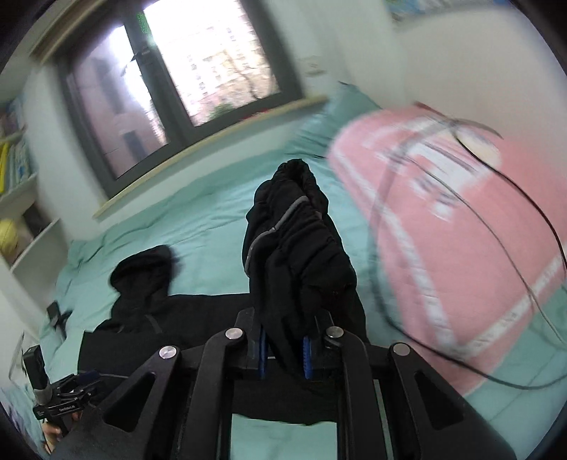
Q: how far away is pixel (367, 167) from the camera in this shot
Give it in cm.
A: around 44.3 centimeters
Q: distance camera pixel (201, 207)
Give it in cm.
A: around 78.6 centimeters
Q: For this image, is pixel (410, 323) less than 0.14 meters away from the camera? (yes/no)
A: no
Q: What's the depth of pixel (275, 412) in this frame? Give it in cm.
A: around 20.5 centimeters
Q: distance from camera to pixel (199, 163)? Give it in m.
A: around 0.862 meters
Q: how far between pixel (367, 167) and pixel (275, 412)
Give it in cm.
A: around 48.2 centimeters
